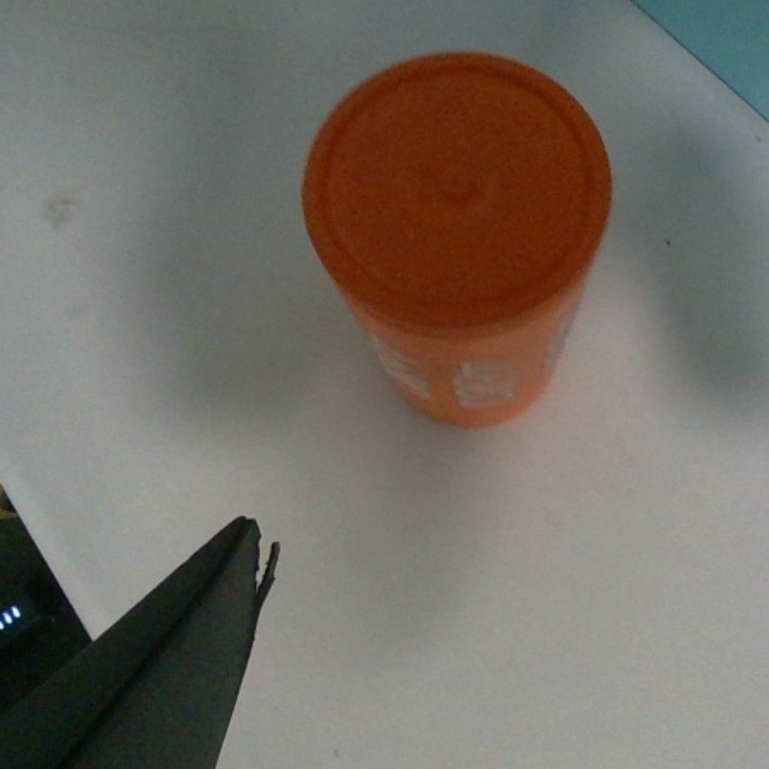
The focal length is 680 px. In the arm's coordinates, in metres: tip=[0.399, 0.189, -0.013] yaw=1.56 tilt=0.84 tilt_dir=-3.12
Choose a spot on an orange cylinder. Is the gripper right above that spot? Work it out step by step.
Orange cylinder: pixel (457, 183)
Where the gripper would land: (491, 549)
Error right in the picture ≈ -0.008 m
Error up in the picture ≈ 0.048 m
Picture right, in the arm's axes = (cos(yaw), sin(yaw)) = (cos(1.56), sin(1.56)) = (0.011, 1.000)
Picture up, in the arm's axes = (-sin(yaw), cos(yaw)) = (-1.000, 0.011)
Move = error right × picture right + error up × picture up = -0.008 × (0.011, 1.000) + 0.048 × (-1.000, 0.011) = (-0.048, -0.007) m
New position = tip + move = (0.399, 0.189) + (-0.048, -0.007) = (0.351, 0.182) m
Length of the move = √((-0.048)² + (-0.007)²) = 0.049 m
Lined up (within 0.02 m)? 0.049 ≥ 0.02, so no
